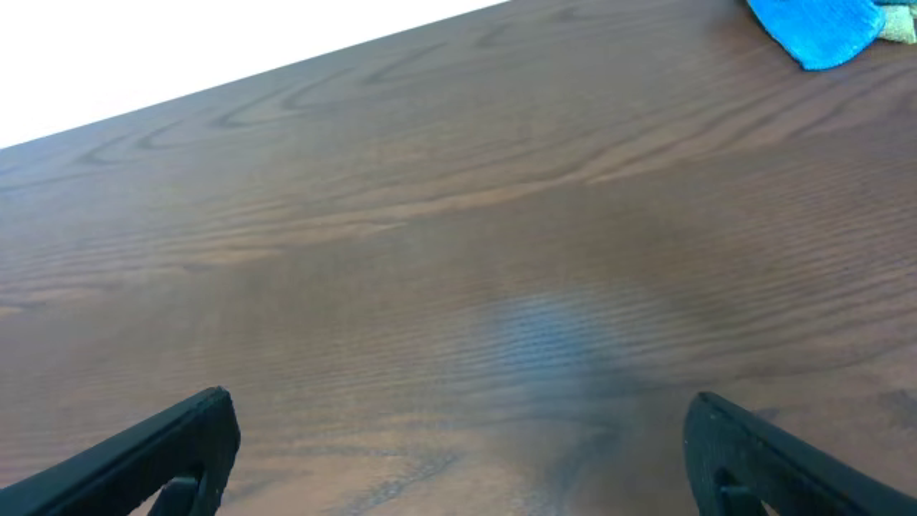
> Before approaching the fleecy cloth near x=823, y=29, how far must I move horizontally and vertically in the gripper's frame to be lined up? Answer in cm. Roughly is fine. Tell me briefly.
Move 28 centimetres right and 8 centimetres up.
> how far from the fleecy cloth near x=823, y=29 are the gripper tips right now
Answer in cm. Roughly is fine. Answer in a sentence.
The gap from the gripper tips to the fleecy cloth near x=823, y=29 is around 44 centimetres.
